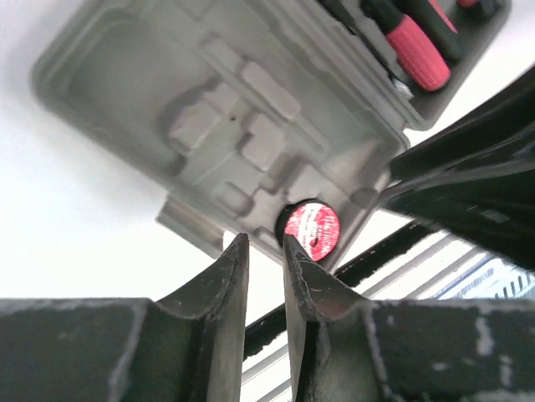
Along the image's vertical axis, the red label is displaced from the grey rounded-corner rectangular plastic case near (257, 109) in this direction: down.
As seen in the photo, from the red label the gripper is off to the left.
